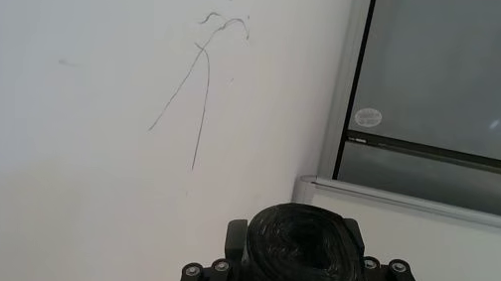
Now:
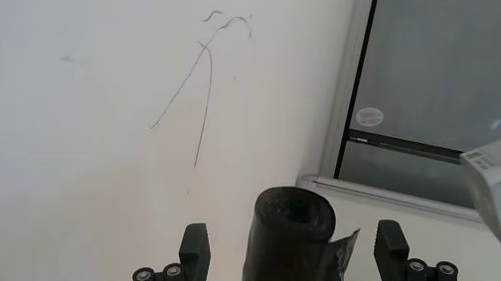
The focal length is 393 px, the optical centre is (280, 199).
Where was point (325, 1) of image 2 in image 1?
[323, 2]
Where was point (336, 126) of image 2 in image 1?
[335, 127]
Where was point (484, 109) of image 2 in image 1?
[483, 110]
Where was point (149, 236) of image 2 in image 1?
[147, 238]
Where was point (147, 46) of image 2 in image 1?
[144, 48]
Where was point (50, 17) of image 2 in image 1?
[46, 21]
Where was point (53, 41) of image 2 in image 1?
[49, 44]
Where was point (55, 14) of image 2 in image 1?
[51, 18]
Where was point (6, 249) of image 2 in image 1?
[3, 252]
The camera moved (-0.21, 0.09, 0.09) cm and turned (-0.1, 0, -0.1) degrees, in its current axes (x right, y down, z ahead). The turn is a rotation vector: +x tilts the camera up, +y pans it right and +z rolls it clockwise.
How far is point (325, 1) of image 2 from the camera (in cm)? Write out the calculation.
Match in image 1: (323, 2)
Lens distortion: small
Without the rotation = (323, 2) rotated by (0.1, 0, 0.1) degrees = (323, 1)
Shift in x = 323 - 325 = -2 px, too small to triangulate
Depth ≈ 71.1 cm
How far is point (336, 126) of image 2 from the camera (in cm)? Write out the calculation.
Match in image 1: (335, 127)
Lens distortion: small
Without the rotation = (335, 127) rotated by (0.1, 0, 0.1) degrees = (335, 126)
Shift in x = 335 - 336 = -1 px, too small to triangulate
Depth ≈ 109.4 cm
